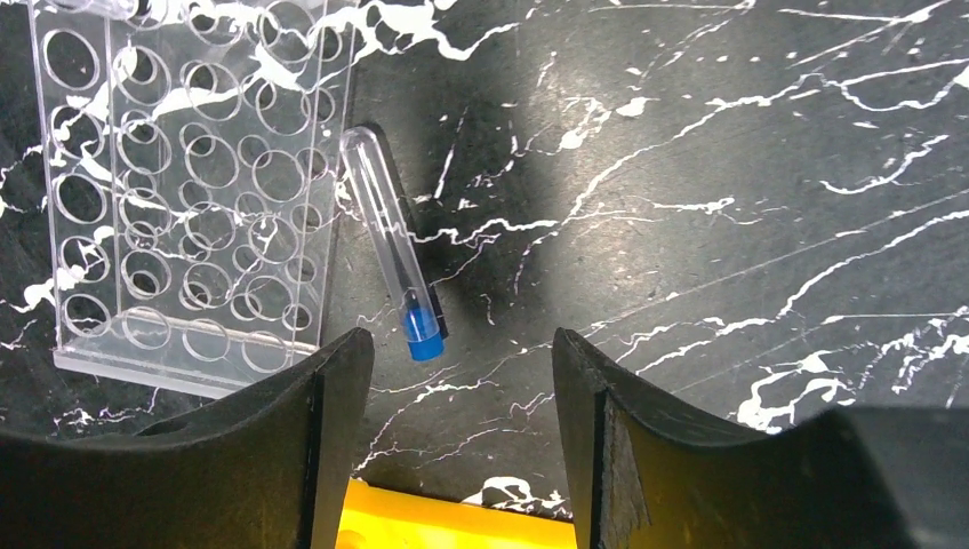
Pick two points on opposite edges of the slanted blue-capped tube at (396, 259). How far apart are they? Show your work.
Real size ≈ 8.4 cm
Edges: (354, 128), (429, 359)
Size in the image = √((429 - 354)² + (359 - 128)²) = 243 px
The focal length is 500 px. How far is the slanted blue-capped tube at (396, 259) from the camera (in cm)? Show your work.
Distance = focal length · real size / size in the image = 500 · 8.4 / 243 = 17.3 cm
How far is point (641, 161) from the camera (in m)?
0.17
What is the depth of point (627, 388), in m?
0.09
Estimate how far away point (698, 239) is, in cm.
17.6
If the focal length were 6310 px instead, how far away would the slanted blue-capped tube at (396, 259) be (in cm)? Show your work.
Distance = focal length · real size / size in the image = 6310 · 8.4 / 243 = 218.1 cm
